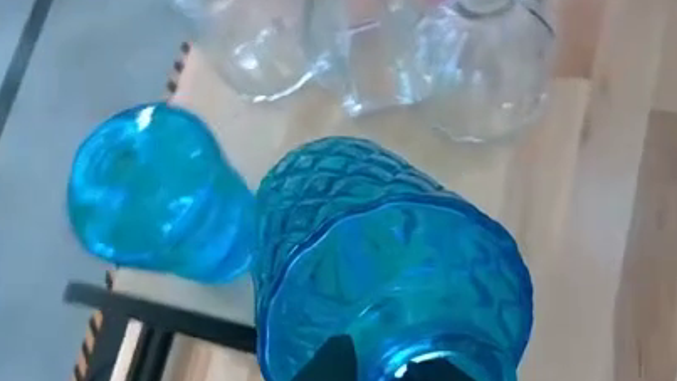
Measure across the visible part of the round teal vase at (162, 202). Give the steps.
Actual size: about 6.7 cm
Opposite edges: (150, 268), (181, 109)
Apparent size = sqrt((181 - 150)^2 + (268 - 109)^2) = 162 px
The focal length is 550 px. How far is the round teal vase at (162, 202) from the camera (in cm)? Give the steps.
Depth = focal length * actual size / apparent size = 550 * 6.7 / 162 = 22.7 cm
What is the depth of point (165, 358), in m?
0.434
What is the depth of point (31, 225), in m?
1.560
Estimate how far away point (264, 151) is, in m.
0.296
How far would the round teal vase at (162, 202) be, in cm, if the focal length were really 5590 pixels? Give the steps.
Depth = focal length * actual size / apparent size = 5590 * 6.7 / 162 = 231.2 cm
